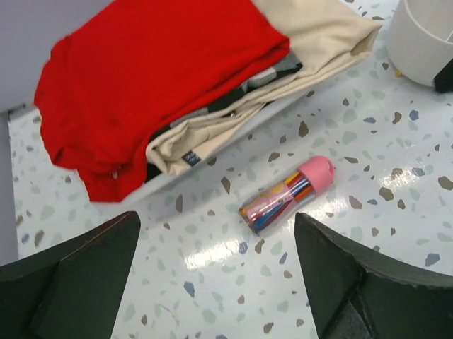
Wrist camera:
Prompt: In this picture, the white round organiser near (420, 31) is left of the gripper or right?
Response: Right

Prompt: How far in front of the end effector tip, along its axis, is the cloth near (146, 63), in inches?
Response: About 8.0 inches

Prompt: Would the gripper have to move left or right to meet the cloth near (146, 63)?
Response: Left

Prompt: Along the approach axis, how far is the white round organiser ahead of the jaws, in inches?
Response: About 9.5 inches

